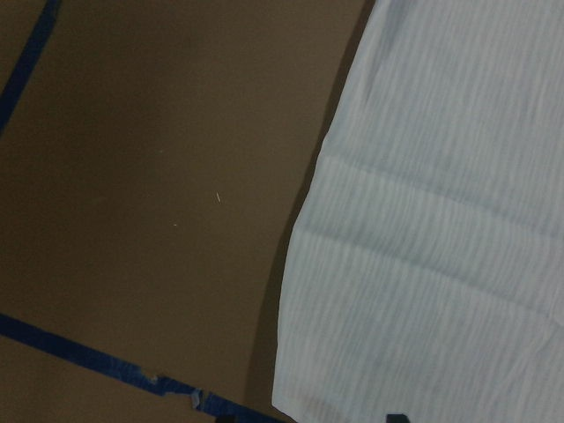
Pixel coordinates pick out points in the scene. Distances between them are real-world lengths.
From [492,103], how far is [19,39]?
257mm

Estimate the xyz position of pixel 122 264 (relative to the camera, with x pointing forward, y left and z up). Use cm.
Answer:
(21.0, 8.2, -2.6)

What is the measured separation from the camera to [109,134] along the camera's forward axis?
0.711ft

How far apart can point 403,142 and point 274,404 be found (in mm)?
150

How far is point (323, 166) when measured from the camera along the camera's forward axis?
0.219 meters

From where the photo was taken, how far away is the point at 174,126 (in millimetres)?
219

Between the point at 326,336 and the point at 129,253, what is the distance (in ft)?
0.356

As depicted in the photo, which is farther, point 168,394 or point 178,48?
point 178,48

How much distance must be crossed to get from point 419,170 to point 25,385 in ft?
0.740

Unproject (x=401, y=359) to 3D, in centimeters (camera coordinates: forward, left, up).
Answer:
(20.4, -5.9, -7.2)

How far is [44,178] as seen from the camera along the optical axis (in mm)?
213

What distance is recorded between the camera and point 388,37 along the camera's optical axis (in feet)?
0.740

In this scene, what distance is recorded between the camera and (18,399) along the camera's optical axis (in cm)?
19.8

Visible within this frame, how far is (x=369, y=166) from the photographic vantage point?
8.60 inches

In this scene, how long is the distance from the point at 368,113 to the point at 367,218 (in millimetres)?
57

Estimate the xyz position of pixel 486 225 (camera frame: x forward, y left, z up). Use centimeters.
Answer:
(21.3, -10.6, -0.6)

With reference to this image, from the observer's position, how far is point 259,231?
0.704 feet

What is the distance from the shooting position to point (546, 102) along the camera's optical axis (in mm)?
225

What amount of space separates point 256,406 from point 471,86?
202 mm
